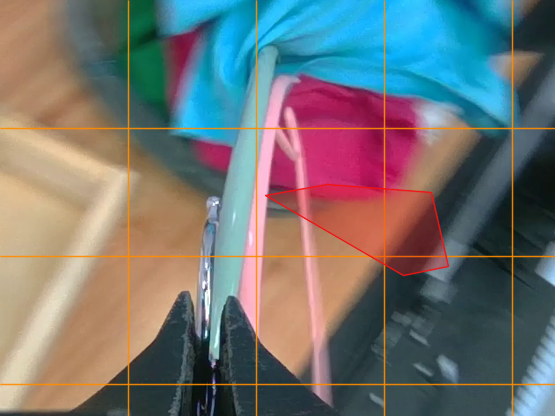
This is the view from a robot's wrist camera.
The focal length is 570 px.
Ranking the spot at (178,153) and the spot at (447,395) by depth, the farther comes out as the spot at (447,395).
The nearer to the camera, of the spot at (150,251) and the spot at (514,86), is the spot at (150,251).
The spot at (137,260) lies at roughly 0.41 m from the camera.
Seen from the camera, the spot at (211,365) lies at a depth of 0.10 m.
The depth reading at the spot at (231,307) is 0.13 m.
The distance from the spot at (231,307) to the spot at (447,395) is 0.37 m.
